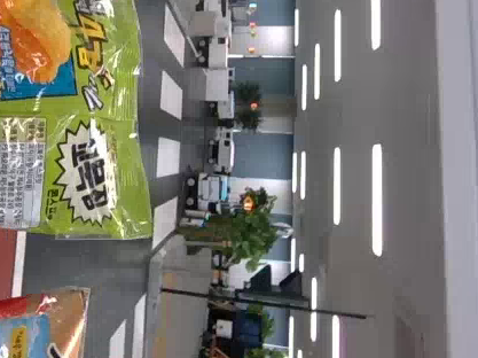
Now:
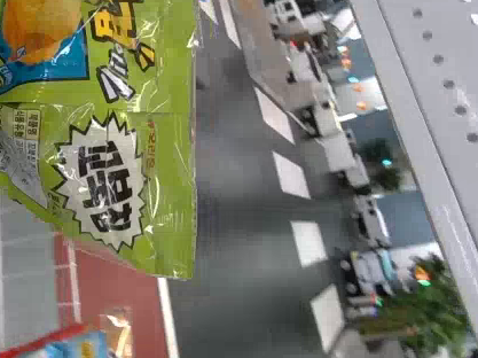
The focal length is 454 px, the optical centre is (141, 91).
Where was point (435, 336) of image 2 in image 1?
[241, 250]
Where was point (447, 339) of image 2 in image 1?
[249, 254]
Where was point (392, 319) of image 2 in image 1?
[214, 232]
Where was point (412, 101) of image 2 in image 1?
[467, 124]
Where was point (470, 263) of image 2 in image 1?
[471, 329]
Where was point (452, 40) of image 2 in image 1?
out of view
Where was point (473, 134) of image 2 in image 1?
out of view
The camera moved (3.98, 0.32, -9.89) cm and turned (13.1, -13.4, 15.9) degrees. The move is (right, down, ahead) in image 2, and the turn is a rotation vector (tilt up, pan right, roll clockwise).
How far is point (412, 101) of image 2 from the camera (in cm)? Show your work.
Match in image 1: (467, 124)
Lens distortion: small
Corrected for the turn = (467, 124) rotated by (-13.1, 13.4, -15.9) degrees = (686, 117)
Shift in x = 686 - 412 = 274 px
Pixels from centre = 686 - 141 = 545 px
Depth = (focal length · move right - pixels from centre · move ahead) / shift = (454 · 3.98 - 545 · (-9.89)) / 274 = (1806.92 - (-5390.05)) / 274 = 7196.97 / 274 = 26.3 cm
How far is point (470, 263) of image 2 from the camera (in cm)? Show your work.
Match in image 1: (471, 329)
Lens distortion: small
Corrected for the turn = (471, 329) rotated by (-13.1, 13.4, -15.9) degrees = (860, 406)
Shift in x = 860 - 470 = 390 px
Pixels from centre = 860 - 141 = 719 px
Depth = (focal length · move right - pixels from centre · move ahead) / shift = (454 · 3.98 - 719 · (-9.89)) / 390 = (1806.92 - (-7110.91)) / 390 = 8917.83 / 390 = 22.9 cm
